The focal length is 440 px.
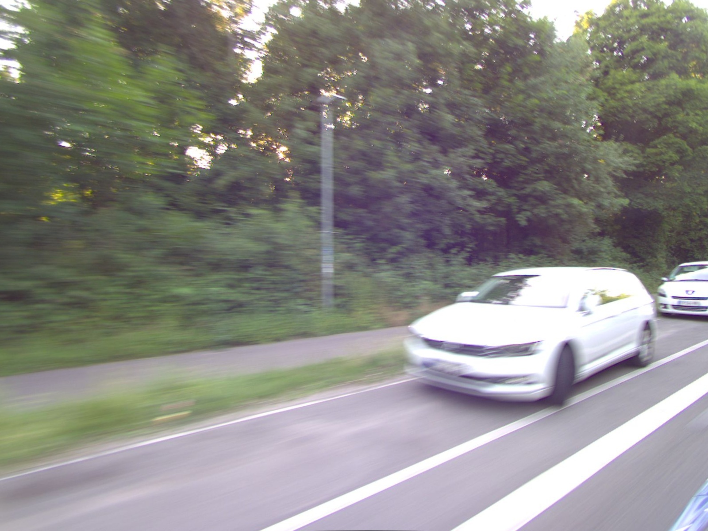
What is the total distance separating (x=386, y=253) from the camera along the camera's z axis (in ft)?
43.3

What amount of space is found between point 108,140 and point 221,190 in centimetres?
866

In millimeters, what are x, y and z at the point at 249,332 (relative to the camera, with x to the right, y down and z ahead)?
(-2068, 1270, 8803)

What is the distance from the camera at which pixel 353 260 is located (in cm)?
1231

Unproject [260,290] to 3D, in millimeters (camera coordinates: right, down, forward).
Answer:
(-2051, 521, 9771)

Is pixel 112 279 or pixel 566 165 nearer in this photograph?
pixel 112 279

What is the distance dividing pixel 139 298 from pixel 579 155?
17.4m

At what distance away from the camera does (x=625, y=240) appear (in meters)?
29.5

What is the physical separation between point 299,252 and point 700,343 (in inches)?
344

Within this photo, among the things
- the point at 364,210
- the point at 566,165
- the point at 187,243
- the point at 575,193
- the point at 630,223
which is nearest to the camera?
the point at 187,243

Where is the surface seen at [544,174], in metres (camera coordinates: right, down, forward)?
(8.91, -4.11, 20.25)

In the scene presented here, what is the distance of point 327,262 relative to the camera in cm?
1157

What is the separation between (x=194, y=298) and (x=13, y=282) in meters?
2.90

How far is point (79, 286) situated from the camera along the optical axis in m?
8.53

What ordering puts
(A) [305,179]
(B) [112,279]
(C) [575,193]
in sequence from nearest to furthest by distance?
(B) [112,279] → (A) [305,179] → (C) [575,193]

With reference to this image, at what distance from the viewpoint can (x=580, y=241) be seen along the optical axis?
79.2 feet

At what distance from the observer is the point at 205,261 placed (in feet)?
33.8

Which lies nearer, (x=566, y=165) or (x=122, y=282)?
(x=122, y=282)

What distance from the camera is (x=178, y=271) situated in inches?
373

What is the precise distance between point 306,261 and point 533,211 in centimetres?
1173

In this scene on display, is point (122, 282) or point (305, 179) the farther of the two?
point (305, 179)

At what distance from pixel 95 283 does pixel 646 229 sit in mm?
31514

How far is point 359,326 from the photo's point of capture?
10.5 metres
